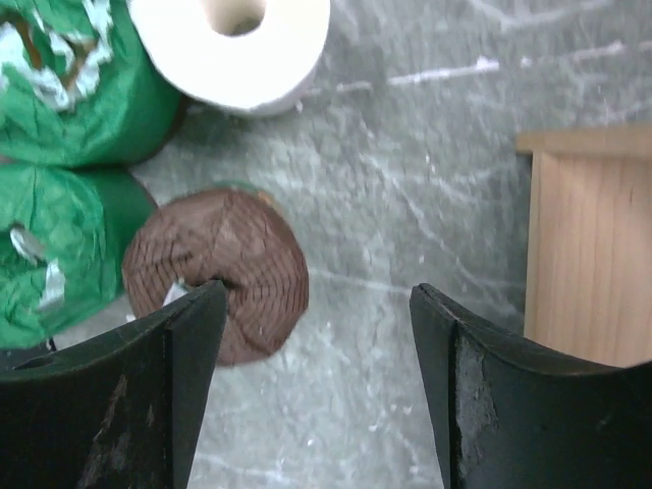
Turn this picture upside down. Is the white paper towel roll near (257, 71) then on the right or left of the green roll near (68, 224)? left
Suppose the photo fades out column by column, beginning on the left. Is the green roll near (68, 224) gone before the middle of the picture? yes
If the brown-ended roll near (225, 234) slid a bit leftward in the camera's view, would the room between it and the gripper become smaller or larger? larger
